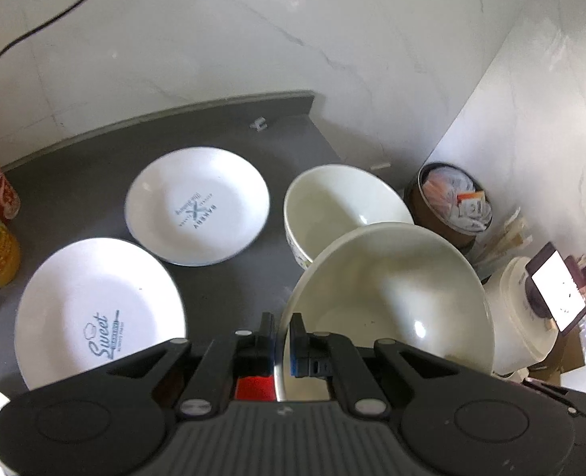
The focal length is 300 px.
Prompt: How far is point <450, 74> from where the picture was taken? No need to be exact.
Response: 58 cm, roughly.

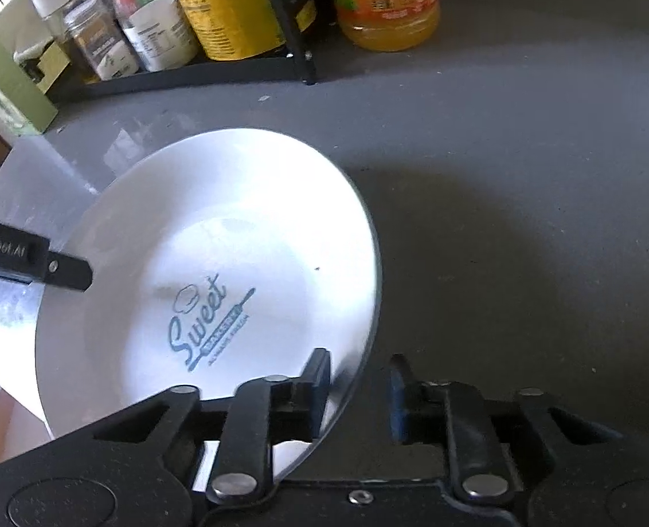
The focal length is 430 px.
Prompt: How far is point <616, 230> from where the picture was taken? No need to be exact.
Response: 19 cm, roughly.

